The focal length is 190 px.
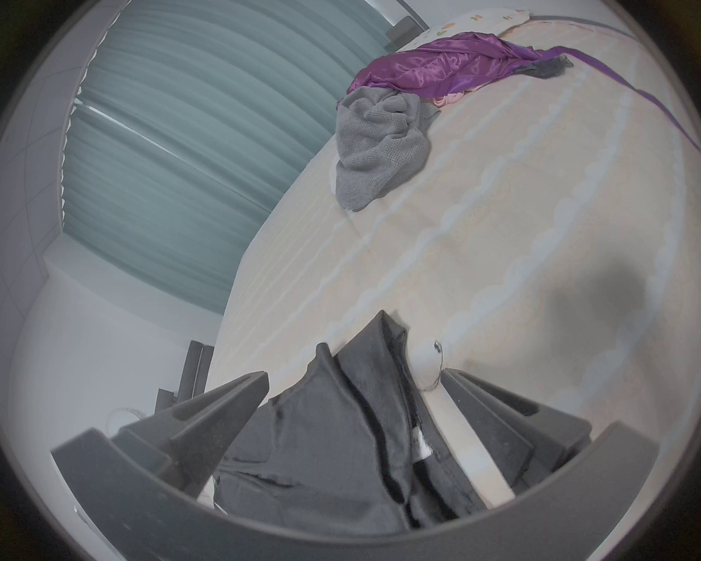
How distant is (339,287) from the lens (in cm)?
23.3

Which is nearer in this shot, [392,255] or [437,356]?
[437,356]

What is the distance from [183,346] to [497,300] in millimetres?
2651

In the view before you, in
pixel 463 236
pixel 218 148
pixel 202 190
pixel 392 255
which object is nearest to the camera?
pixel 463 236

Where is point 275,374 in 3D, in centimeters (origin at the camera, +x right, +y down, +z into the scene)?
(-11.7, 14.6, 26.4)

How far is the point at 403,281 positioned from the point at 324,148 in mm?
968

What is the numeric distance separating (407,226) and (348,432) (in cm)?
20.3

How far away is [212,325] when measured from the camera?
2048 mm

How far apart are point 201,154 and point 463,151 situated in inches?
64.43

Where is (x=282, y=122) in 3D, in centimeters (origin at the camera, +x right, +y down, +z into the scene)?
(-45.8, -105.6, 99.6)

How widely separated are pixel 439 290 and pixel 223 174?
5.326ft

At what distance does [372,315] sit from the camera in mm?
177

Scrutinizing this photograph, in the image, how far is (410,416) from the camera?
107mm

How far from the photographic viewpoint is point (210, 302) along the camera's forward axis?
6.540 ft

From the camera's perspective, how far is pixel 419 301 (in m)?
0.147

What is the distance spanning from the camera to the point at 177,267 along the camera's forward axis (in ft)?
5.102

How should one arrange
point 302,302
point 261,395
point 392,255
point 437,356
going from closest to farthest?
1. point 261,395
2. point 437,356
3. point 392,255
4. point 302,302

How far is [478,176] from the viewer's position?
5.72 inches

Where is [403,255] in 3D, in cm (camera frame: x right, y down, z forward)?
(5.1, -2.4, 17.8)

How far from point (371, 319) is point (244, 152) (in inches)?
59.28

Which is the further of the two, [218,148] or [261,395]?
[218,148]

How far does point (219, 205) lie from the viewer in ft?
4.205

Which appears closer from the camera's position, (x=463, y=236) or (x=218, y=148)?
(x=463, y=236)
